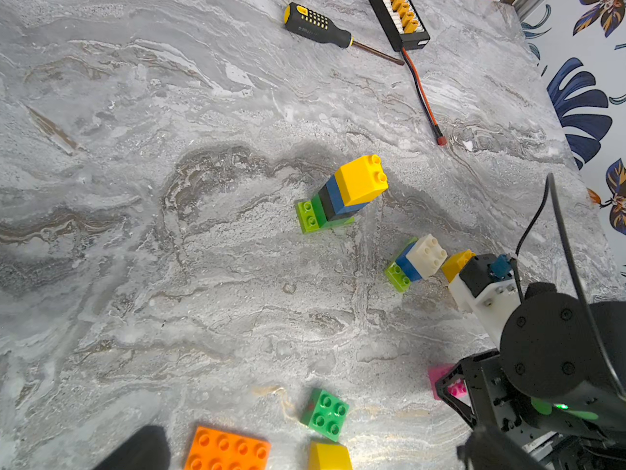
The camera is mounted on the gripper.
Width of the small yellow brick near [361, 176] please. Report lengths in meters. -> 0.042 m
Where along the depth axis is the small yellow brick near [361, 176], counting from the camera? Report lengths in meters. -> 0.287 m
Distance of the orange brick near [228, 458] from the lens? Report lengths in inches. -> 10.2 in
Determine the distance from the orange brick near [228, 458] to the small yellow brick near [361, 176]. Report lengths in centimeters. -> 24.4 cm
